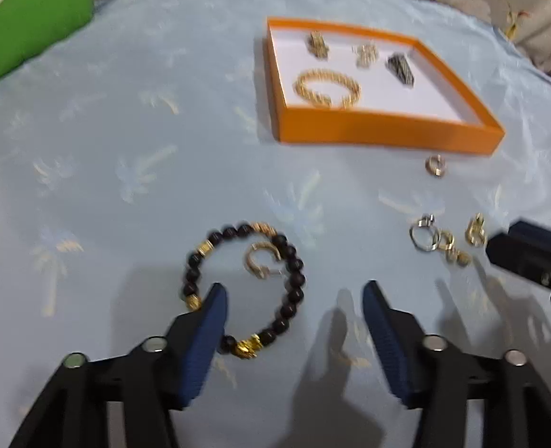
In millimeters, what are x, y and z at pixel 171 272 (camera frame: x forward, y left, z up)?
(142, 53, -25)

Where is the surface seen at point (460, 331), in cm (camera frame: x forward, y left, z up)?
(13.2, -10.2, -6.2)

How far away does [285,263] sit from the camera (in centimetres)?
14.9

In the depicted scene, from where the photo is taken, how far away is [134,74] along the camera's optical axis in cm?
24.7

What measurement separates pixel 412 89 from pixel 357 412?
1.005ft

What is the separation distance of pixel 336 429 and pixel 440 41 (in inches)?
21.03

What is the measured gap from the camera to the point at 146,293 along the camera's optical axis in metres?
0.134

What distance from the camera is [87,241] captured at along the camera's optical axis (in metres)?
0.145

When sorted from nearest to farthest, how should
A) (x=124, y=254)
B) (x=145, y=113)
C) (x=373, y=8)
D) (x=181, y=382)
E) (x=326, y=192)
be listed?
(x=181, y=382) → (x=124, y=254) → (x=326, y=192) → (x=145, y=113) → (x=373, y=8)

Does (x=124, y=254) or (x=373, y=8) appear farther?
(x=373, y=8)

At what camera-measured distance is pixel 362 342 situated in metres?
0.129

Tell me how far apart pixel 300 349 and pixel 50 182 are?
19.9cm

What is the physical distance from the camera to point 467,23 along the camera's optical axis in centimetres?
42.7

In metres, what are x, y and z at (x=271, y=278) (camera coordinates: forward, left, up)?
(0.145, 0.002, -0.027)

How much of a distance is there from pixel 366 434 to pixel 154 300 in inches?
4.70

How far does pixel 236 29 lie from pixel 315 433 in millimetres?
408

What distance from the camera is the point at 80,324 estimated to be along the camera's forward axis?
0.119m

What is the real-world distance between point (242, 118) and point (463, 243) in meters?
0.184

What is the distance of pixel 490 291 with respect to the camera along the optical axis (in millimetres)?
146

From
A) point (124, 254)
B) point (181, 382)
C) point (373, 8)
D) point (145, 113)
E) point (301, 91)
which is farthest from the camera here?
point (373, 8)

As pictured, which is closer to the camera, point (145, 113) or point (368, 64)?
point (145, 113)

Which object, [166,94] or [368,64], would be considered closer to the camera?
[166,94]

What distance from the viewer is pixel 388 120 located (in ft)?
0.608
